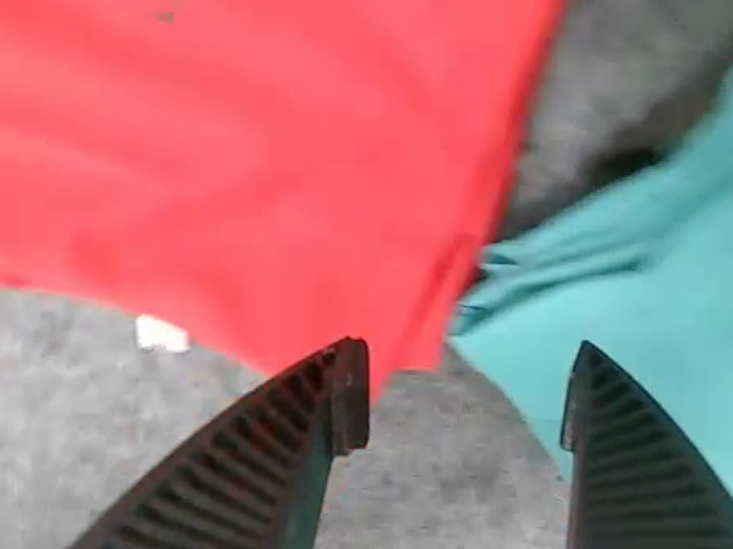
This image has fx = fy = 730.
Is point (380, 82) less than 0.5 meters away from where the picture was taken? Yes
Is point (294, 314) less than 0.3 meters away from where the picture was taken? Yes
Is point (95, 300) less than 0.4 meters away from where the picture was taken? Yes
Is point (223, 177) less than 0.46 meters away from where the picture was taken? Yes
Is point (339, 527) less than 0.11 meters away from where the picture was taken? No
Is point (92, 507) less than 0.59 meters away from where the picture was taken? Yes
